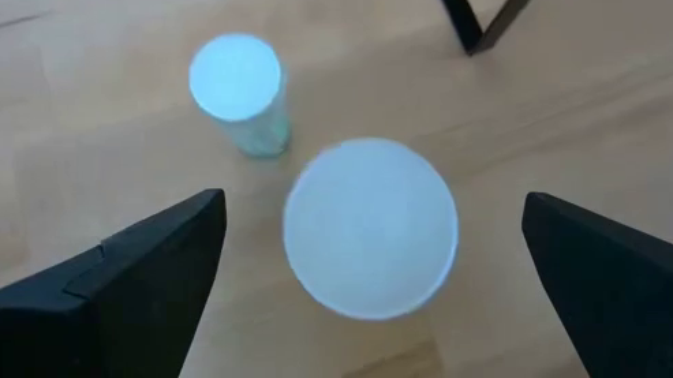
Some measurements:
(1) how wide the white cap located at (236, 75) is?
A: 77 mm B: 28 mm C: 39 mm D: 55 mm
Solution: B
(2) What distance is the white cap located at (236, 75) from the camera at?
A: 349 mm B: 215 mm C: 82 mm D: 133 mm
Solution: D
